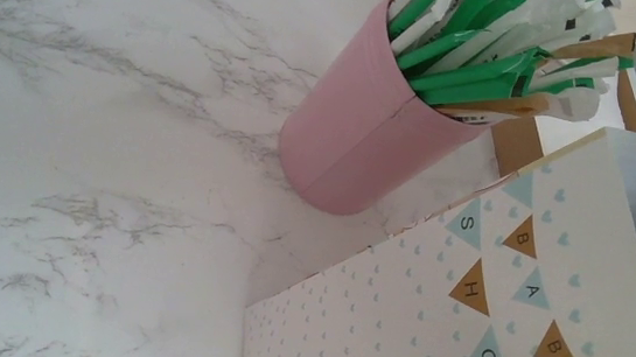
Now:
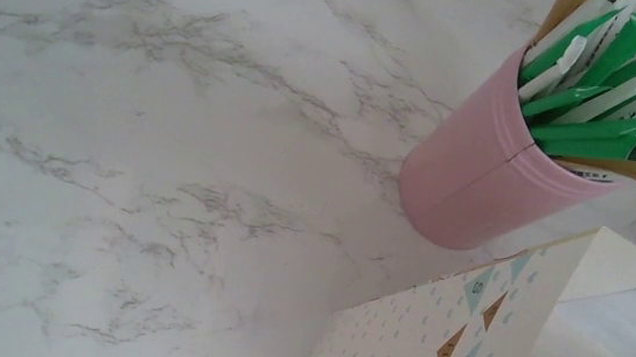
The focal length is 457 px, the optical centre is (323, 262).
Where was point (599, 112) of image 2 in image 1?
[468, 57]
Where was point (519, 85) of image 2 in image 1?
[391, 39]
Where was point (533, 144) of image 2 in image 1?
[415, 95]
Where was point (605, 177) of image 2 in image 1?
[482, 119]
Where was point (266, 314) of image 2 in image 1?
[173, 323]
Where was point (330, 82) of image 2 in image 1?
[185, 60]
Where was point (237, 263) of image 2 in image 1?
[126, 275]
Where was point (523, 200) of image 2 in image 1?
[410, 153]
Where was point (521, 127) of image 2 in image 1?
[399, 80]
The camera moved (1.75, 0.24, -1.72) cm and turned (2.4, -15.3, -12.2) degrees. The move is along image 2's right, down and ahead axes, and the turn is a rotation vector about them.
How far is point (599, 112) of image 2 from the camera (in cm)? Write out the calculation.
In image 1: (468, 57)
Lens distortion: small
Without the rotation = (468, 57) rotated by (-2.4, 15.3, 12.2) degrees = (660, 105)
Disparity in x = 660 - 599 = 61 px
Pixels from centre = 660 - 323 = 337 px
Depth = (focal length * move right - pixels from centre * move ahead) / disparity = (457 * 1.75 - 337 * (-1.72)) / 61 = (799.75 - (-579.64)) / 61 = 1379.39 / 61 = 22.6 cm
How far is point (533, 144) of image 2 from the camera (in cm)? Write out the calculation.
In image 1: (415, 95)
Lens distortion: small
Without the rotation = (415, 95) rotated by (-2.4, 15.3, 12.2) degrees = (585, 139)
Disparity in x = 585 - 533 = 52 px
Pixels from centre = 585 - 323 = 262 px
Depth = (focal length * move right - pixels from centre * move ahead) / disparity = (457 * 1.75 - 262 * (-1.72)) / 52 = (799.75 - (-450.64)) / 52 = 1250.39 / 52 = 24.0 cm
